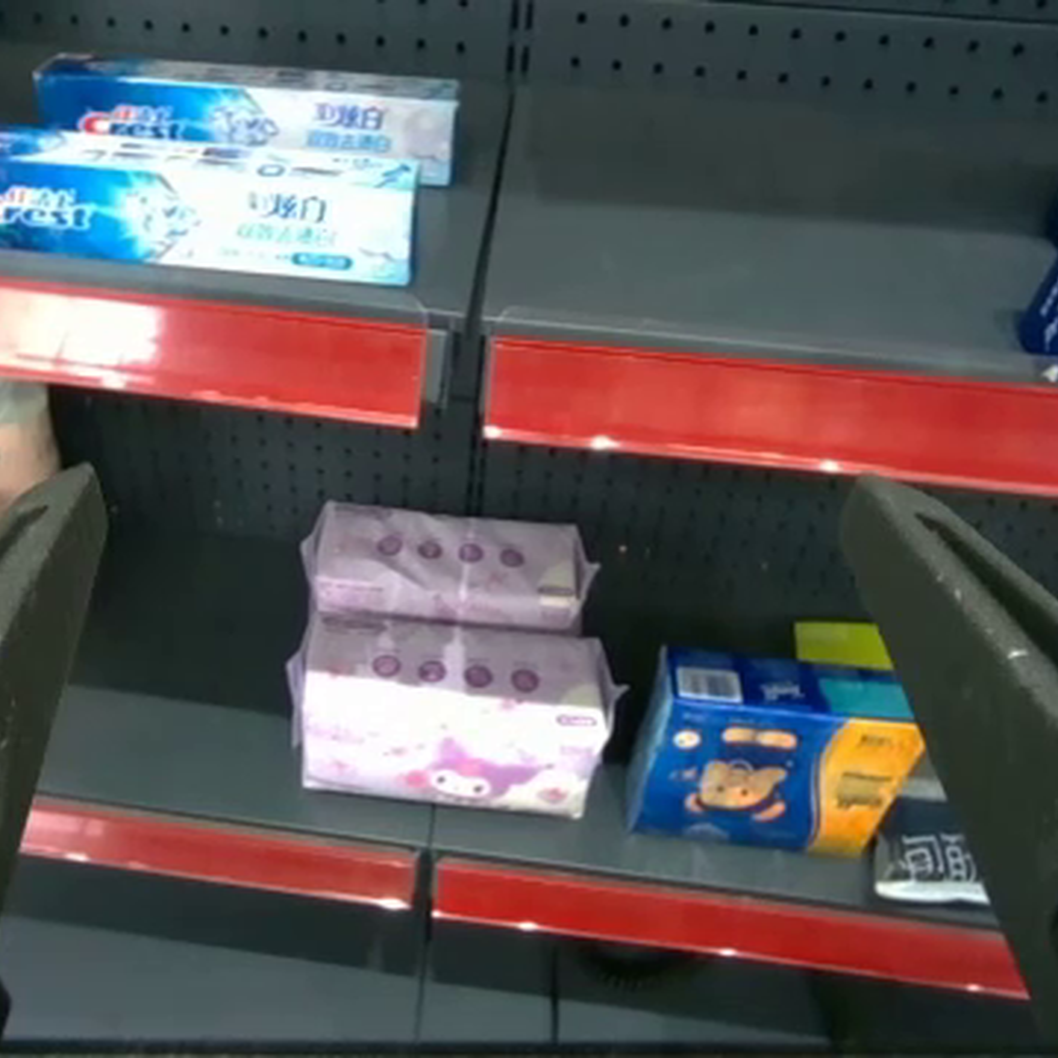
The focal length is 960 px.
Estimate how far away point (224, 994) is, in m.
0.961
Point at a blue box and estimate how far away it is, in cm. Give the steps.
Position in the image: (783, 745)
Edges: (640, 737), (912, 768)
Span in pixels = √((912 − 640)² + (768 − 737)²) = 274 px
Actual span ≈ 16.7 cm
Distance = focal length × actual span ÷ span in pixels = 960 × 16.7 ÷ 274 = 58.5 cm
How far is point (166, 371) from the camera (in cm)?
38.1
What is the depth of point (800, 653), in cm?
75.7
